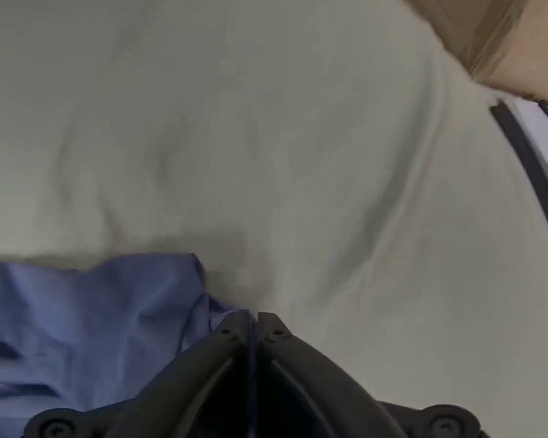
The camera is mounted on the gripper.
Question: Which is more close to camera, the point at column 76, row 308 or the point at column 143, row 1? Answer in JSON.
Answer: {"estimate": "point at column 76, row 308"}

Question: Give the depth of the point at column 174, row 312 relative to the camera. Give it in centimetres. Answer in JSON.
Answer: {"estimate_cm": 13.9}

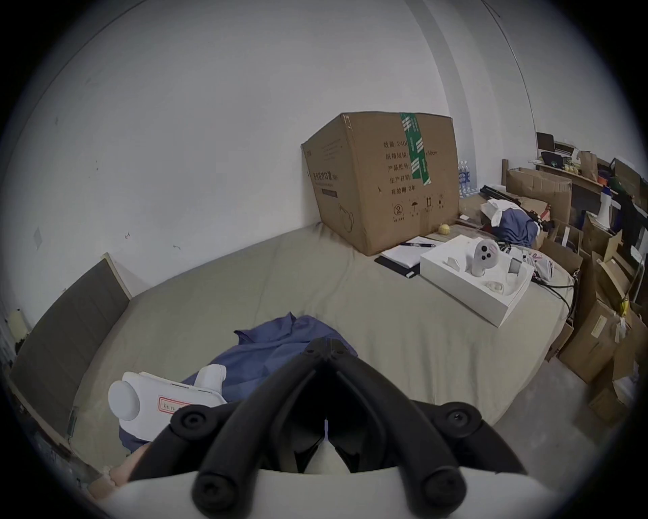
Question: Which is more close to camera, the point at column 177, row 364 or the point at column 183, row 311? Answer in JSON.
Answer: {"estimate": "point at column 177, row 364"}

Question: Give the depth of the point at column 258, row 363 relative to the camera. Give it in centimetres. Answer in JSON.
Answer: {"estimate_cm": 34.3}

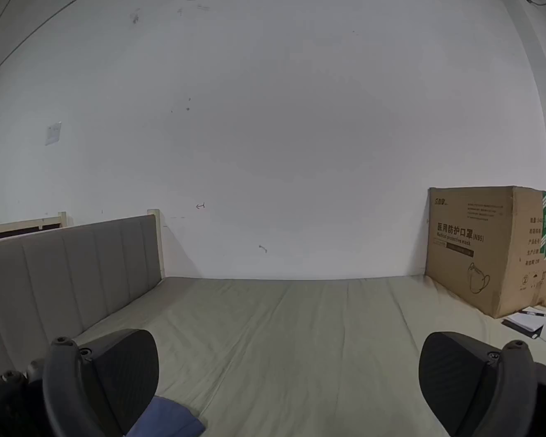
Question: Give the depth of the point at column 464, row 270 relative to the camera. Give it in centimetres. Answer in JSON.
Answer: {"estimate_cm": 79.1}

